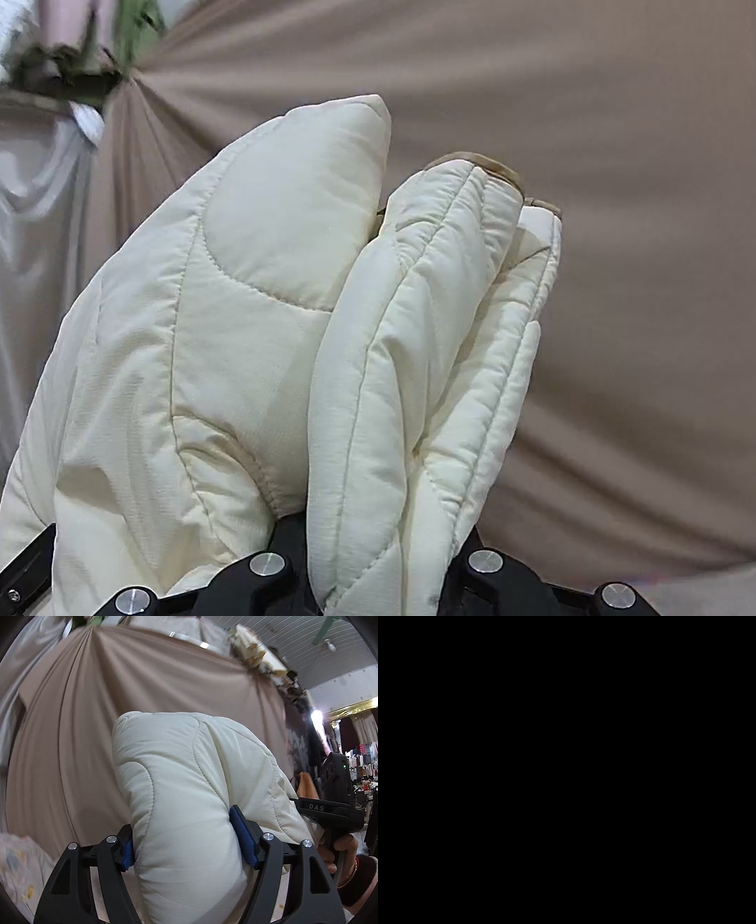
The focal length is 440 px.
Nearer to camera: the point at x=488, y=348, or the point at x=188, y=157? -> point at x=488, y=348
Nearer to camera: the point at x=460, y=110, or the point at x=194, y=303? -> point at x=194, y=303
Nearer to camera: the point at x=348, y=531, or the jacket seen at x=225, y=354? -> point at x=348, y=531
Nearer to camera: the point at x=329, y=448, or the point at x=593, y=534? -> point at x=329, y=448
